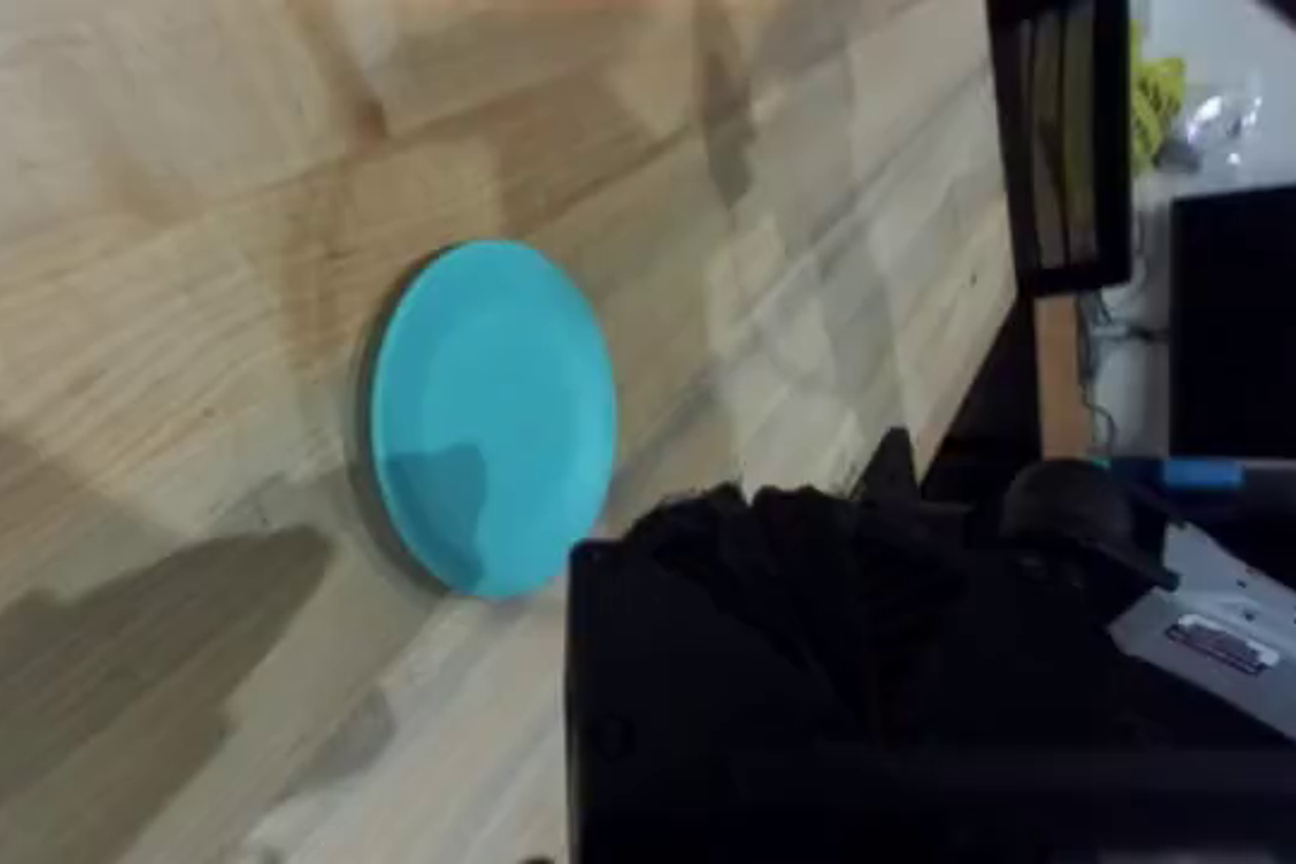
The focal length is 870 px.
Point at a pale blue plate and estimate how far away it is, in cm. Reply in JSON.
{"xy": [493, 411], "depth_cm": 28.3}
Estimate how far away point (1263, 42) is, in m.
1.807
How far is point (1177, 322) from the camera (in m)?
1.928
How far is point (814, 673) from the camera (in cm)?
13.8
